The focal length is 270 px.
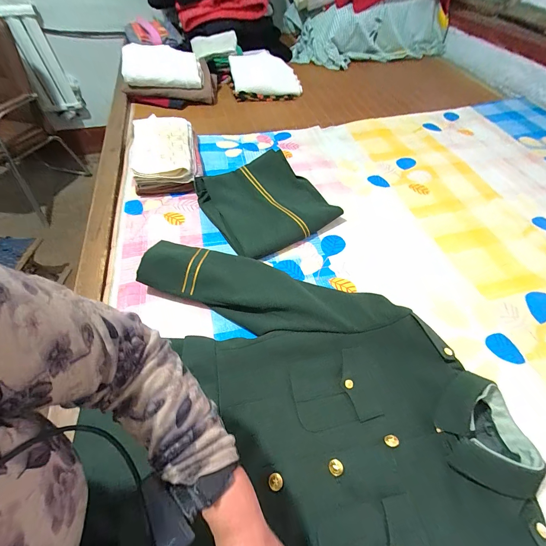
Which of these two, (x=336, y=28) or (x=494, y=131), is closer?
(x=494, y=131)

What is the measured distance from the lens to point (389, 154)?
99.1 centimetres

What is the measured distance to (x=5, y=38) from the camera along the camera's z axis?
1.541 m

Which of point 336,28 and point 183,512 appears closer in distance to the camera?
point 183,512

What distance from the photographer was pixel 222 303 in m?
0.586

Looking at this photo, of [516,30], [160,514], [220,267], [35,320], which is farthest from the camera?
[516,30]

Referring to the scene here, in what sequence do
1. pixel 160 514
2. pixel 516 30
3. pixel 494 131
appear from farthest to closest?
pixel 516 30 → pixel 494 131 → pixel 160 514

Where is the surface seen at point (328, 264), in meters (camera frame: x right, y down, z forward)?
(0.144, -0.023, 0.704)

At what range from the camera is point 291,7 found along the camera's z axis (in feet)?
5.378

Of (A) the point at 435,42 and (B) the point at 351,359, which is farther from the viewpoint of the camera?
(A) the point at 435,42

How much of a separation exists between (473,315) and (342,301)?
30.0 centimetres

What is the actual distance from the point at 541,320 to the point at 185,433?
75.5 centimetres

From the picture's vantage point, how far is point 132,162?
89.6cm

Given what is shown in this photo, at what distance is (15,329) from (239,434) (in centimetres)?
35.5

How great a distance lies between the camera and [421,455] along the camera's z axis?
445 millimetres

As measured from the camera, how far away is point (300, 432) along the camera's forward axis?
47.6cm

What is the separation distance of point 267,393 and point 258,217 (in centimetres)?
43.6

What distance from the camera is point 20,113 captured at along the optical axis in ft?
5.650

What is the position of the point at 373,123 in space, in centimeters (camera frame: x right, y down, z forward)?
(40.4, -60.0, 109.6)

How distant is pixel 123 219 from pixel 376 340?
717 mm

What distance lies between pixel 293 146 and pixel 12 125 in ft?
6.644

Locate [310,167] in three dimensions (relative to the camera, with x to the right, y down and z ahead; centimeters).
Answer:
(12.9, -36.1, 93.4)

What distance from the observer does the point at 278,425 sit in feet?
1.577
